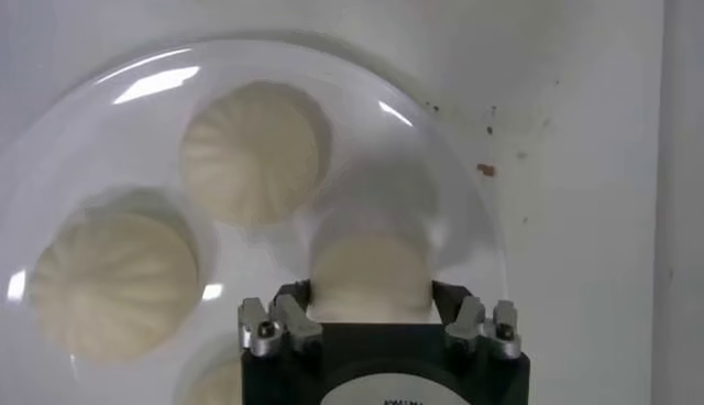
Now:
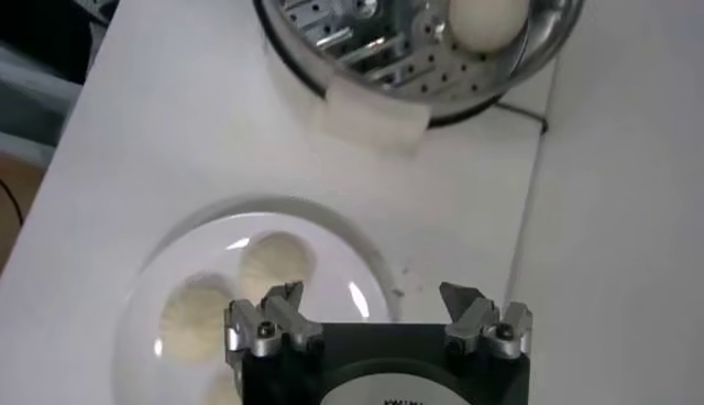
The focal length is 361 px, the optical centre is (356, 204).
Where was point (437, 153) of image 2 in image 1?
out of view
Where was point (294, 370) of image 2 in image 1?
on the gripper
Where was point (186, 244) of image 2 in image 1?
[59, 131]
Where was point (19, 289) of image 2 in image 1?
out of view
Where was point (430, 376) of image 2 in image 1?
on the gripper
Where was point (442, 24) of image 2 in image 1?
out of view
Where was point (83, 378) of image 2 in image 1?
out of view
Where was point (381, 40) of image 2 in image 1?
out of view
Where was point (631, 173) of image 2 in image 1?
out of view
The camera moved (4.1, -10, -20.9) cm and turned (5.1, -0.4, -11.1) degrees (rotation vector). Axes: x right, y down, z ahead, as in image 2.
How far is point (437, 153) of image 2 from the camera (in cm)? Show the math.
Same point in image 1: out of view, so can't triangulate
Depth by eye ≈ 50.3 cm
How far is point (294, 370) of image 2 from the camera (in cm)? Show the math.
Same point in image 1: it moves with the camera, so can't triangulate
Depth by eye ≈ 13.4 cm
